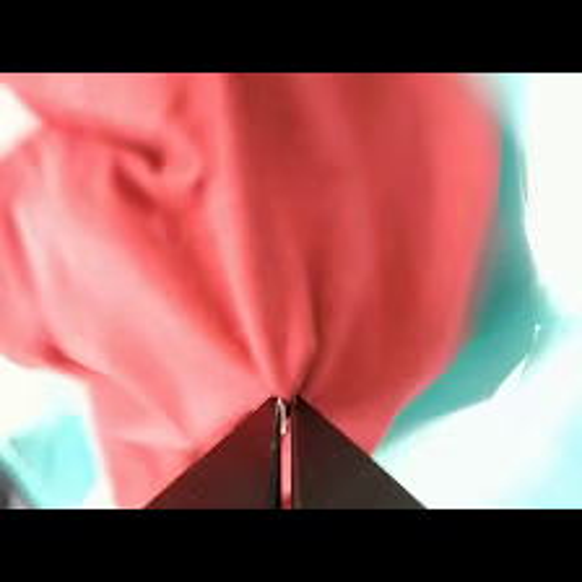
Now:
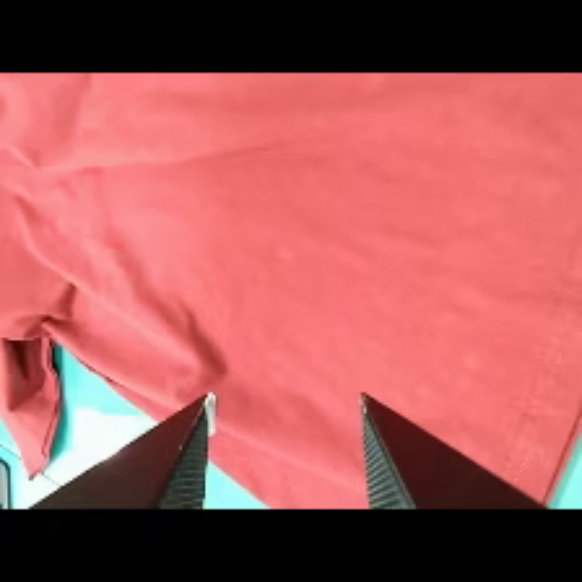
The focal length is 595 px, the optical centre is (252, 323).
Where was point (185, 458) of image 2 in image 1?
on the gripper
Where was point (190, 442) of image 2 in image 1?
on the gripper
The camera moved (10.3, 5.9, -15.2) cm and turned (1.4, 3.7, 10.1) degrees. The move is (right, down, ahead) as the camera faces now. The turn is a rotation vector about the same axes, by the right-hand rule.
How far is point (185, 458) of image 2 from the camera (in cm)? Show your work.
Same point in image 1: it moves with the camera, so can't triangulate
Estimated depth ≈ 13.3 cm
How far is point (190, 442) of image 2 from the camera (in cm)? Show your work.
Same point in image 1: it moves with the camera, so can't triangulate
Estimated depth ≈ 13.7 cm
